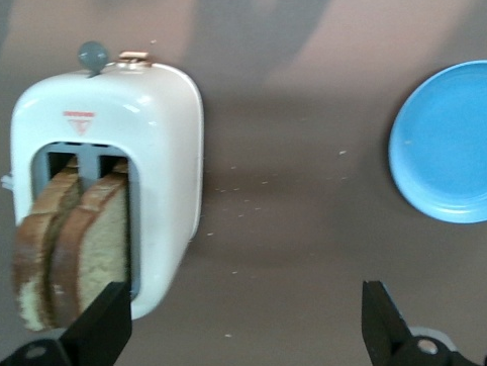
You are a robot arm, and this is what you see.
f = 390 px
Would a gripper nudging the white toaster straight to the image's closest side edge push it left or right?
a. left
b. right
Answer:
a. left
Does a leftward nudge carry the white toaster away from the centre or toward the centre of the image?
a. away from the centre
b. toward the centre
Answer:
a. away from the centre
Taking min over x of the image's centre point and the blue plate at column 475, row 141, which would be picked, the object or the centre?
a. the centre
b. the object
Answer:
a. the centre
